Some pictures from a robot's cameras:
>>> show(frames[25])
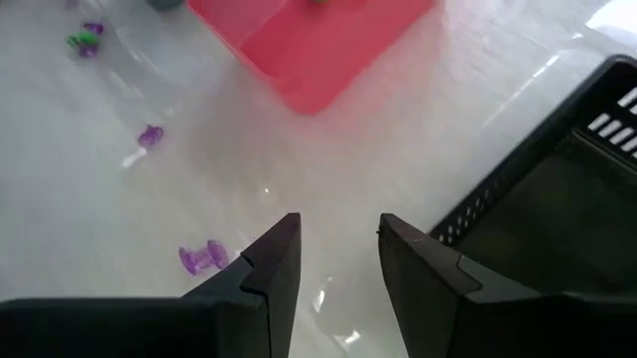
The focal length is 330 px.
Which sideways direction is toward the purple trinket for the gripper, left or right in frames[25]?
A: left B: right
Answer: A: left
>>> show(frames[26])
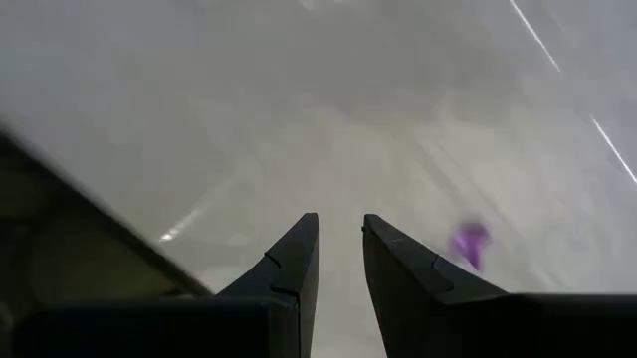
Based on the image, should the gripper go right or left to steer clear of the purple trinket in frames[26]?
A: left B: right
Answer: A: left
